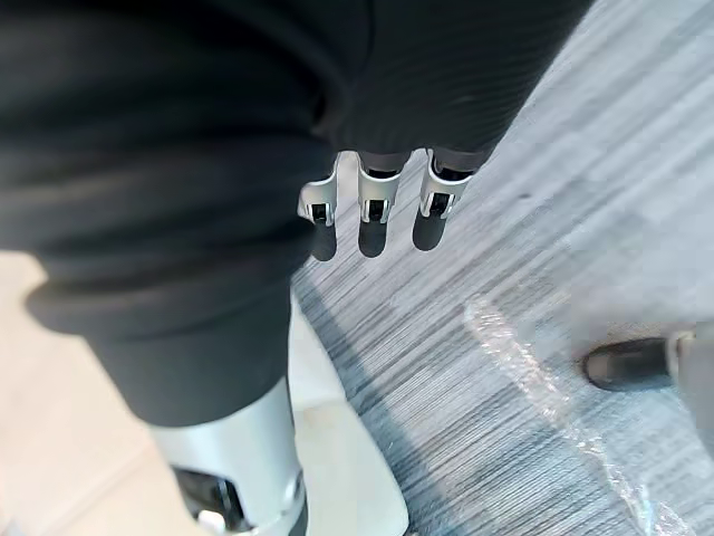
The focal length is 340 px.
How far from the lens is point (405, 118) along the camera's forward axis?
0.248 ft

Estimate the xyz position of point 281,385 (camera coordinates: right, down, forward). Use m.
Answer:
(-0.015, 0.023, 0.076)

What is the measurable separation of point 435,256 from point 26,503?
653mm

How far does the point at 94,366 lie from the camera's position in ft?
1.23

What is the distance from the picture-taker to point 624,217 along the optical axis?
1.658 ft

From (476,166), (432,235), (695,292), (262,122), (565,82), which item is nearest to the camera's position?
(262,122)

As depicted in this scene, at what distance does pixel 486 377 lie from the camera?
0.56m

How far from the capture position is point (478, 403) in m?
0.56

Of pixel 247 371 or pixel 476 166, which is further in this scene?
pixel 476 166

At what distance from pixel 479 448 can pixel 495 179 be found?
451 mm

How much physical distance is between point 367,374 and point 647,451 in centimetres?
41.8

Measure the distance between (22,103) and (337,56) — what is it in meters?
0.04

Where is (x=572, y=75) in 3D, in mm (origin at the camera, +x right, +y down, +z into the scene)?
(379, -351, 575)

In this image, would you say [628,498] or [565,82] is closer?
[628,498]

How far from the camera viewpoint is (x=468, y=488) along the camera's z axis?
0.54 meters

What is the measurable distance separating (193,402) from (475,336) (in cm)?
57.2

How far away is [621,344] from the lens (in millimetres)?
480

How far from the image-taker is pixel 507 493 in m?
0.52

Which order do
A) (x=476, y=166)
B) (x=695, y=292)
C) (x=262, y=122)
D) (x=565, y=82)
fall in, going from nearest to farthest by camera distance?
(x=262, y=122) → (x=476, y=166) → (x=695, y=292) → (x=565, y=82)

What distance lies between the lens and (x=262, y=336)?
0.07 meters

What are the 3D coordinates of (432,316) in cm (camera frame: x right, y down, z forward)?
(14.7, 6.3, 60.4)

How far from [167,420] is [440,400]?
57.7 cm
